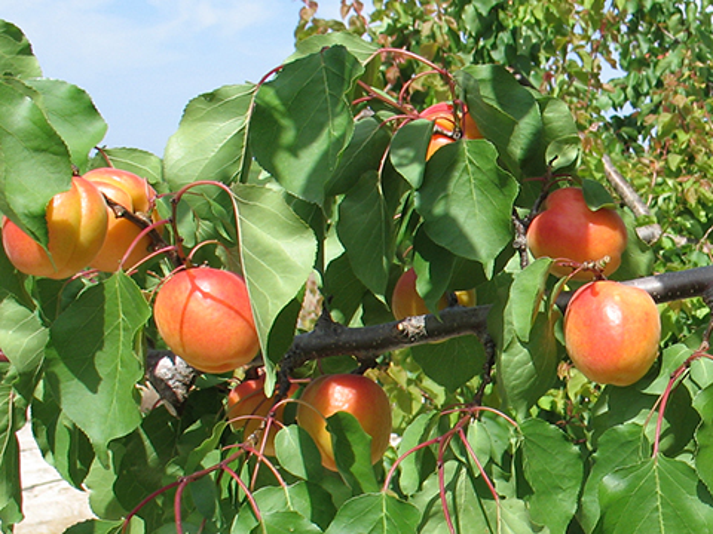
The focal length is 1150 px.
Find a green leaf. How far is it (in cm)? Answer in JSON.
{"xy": [100, 359], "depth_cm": 50.4}
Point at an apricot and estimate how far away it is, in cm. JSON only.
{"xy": [612, 333], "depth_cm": 53.3}
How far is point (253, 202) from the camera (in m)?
0.517
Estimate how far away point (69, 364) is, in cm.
50.2
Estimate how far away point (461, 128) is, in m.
0.565
